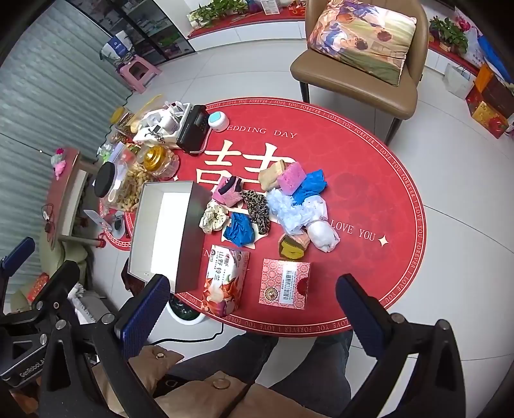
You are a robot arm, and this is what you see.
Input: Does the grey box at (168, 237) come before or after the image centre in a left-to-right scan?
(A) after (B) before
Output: (B)
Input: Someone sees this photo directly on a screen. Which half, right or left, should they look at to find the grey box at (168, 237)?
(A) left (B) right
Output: (A)
